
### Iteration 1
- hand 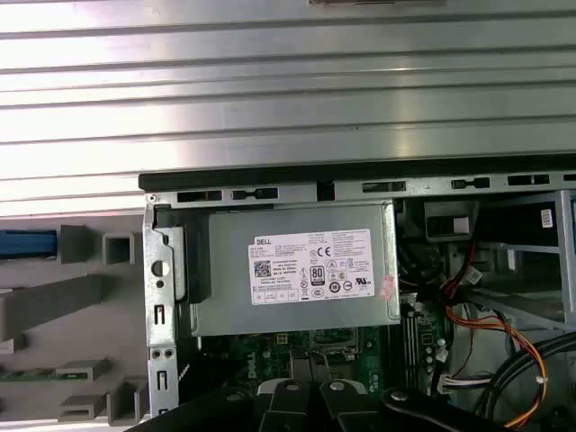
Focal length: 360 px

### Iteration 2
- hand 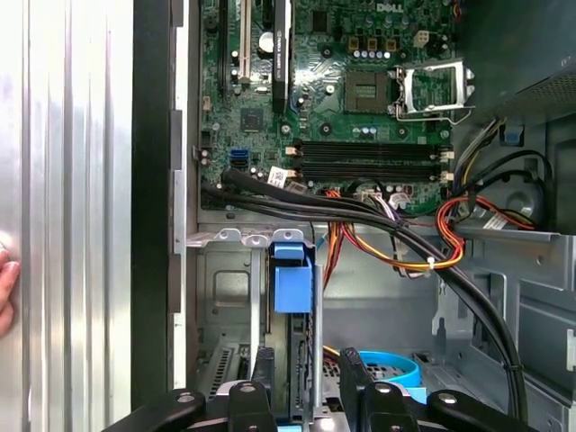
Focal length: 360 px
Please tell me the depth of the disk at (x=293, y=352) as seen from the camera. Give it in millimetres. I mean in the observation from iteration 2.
Roughly 208mm.
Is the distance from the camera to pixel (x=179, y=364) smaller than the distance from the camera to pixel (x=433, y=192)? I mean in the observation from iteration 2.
Yes.
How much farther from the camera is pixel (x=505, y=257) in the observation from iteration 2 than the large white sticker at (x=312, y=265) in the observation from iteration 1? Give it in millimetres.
47mm.
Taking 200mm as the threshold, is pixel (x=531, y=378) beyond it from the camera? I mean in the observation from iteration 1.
Yes.
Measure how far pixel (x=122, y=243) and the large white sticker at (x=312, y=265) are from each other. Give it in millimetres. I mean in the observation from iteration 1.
Roughly 220mm.
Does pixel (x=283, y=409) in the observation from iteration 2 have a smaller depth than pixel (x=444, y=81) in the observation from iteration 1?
Yes.
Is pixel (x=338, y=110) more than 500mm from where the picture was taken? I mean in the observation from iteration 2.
No.
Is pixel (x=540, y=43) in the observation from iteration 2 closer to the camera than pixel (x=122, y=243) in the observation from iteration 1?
Yes.
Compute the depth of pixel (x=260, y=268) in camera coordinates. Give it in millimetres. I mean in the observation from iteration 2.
Roughly 208mm.
